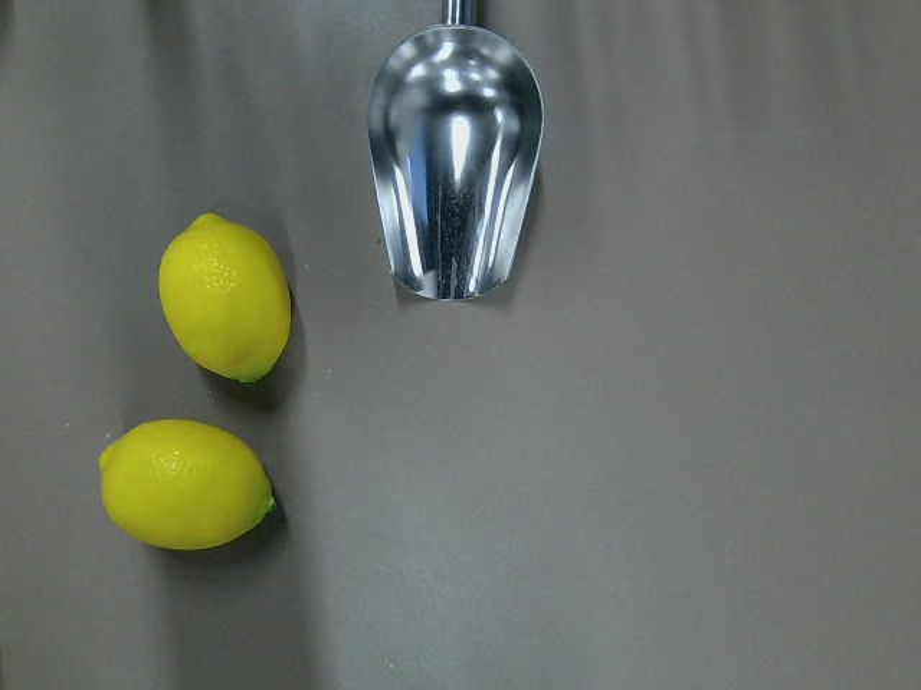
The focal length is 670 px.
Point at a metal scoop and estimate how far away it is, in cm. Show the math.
Pixel: (455, 114)
Edge pixels: (371, 149), (537, 149)
Size in the image = 537 - 371 = 166 px
True size ≈ 9.3 cm
Distance = focal length * true size / size in the image = 670 * 9.3 / 166 = 37.5 cm
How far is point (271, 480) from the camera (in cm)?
39.8
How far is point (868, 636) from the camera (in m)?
0.417
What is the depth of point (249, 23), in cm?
39.5
